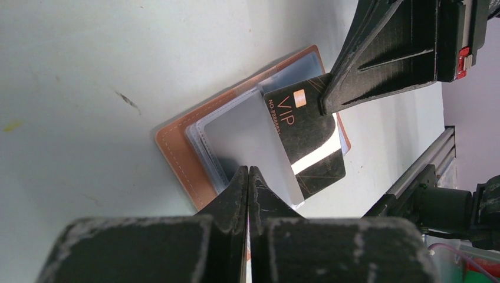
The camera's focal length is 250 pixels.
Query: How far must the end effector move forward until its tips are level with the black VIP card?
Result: 3.5 cm
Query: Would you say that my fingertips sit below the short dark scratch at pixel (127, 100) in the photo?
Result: Yes
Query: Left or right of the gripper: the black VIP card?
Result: Right
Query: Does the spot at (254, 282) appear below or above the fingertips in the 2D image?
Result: Below
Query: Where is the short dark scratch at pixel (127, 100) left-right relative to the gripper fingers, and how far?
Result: Left: 5.8 cm
